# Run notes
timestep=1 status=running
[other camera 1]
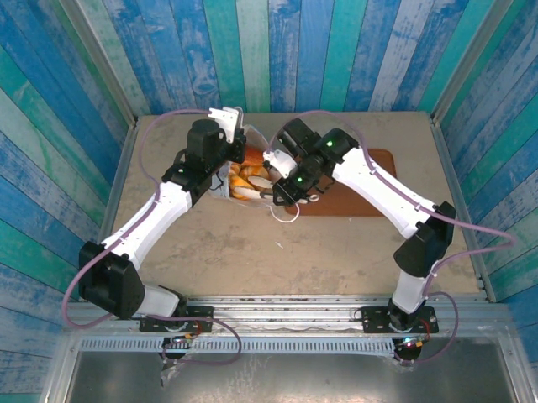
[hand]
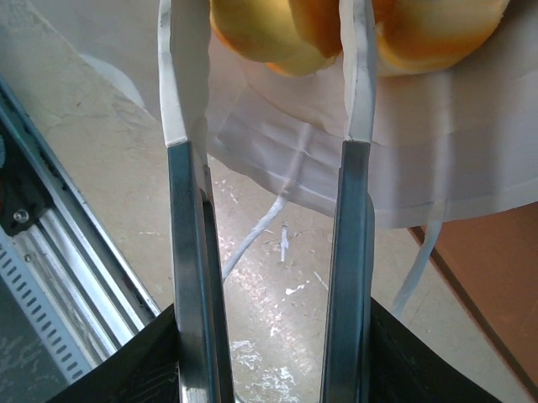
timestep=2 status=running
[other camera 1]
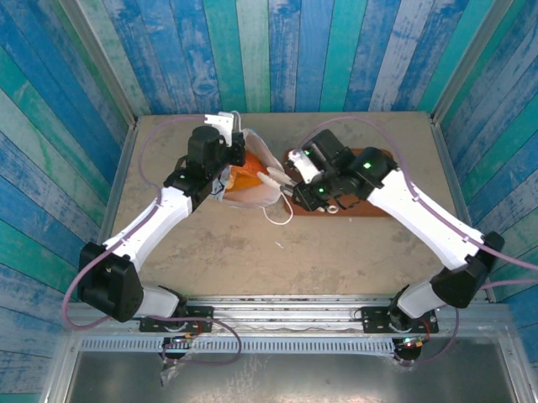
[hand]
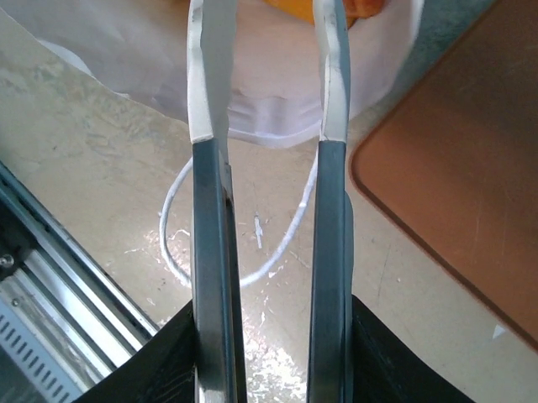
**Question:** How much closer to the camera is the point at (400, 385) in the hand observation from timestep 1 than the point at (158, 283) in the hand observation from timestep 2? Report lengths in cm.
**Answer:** 29.3 centimeters

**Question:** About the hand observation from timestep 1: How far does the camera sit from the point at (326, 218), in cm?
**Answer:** 29.5 centimeters

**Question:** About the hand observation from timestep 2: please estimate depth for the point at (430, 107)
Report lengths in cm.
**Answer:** 31.5 centimeters

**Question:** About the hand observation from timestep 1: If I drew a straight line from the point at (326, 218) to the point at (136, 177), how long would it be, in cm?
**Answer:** 19.6 centimeters

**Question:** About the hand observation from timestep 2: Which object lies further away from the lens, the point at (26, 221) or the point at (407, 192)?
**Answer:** The point at (26, 221)

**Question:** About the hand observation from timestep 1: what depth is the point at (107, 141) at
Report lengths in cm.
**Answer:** 34.3 centimeters

